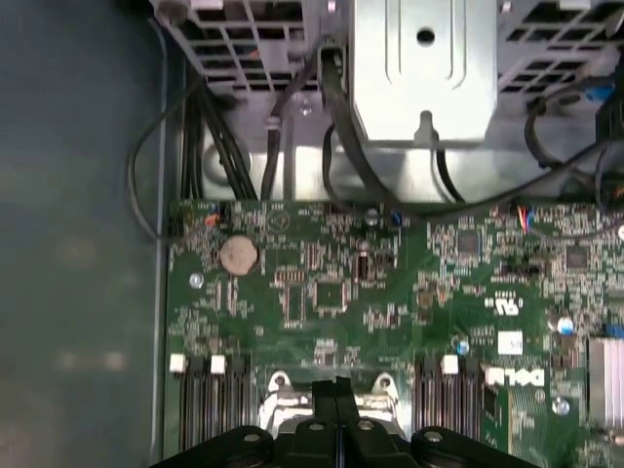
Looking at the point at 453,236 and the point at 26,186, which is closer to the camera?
the point at 26,186

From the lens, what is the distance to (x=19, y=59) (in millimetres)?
112

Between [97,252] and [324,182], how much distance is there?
11.5cm

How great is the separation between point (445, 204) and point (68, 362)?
0.184 metres

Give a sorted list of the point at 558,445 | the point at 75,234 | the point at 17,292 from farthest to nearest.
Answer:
the point at 558,445 > the point at 75,234 > the point at 17,292

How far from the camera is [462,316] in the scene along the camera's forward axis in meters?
0.206

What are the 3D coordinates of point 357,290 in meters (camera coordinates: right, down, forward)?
(0.025, 0.028, 0.208)

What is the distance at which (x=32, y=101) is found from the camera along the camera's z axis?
0.116m

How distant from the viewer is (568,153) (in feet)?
0.725

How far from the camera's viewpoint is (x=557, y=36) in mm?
159

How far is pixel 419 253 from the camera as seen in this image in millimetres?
208

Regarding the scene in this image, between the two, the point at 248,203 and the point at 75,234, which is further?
the point at 248,203

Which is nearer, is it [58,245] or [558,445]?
[58,245]

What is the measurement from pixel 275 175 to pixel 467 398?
0.523ft

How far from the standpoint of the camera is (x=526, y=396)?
0.666 feet

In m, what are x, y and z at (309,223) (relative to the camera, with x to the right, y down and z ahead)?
(0.000, -0.008, 0.210)

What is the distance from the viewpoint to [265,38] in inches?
6.48

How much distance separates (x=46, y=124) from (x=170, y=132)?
9.7 cm

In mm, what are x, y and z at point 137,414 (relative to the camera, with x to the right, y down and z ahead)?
(-83, 85, 184)

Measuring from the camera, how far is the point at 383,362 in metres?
0.206

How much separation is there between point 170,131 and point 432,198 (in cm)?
15.3

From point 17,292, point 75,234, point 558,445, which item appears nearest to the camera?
point 17,292

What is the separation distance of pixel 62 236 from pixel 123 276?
0.144 ft
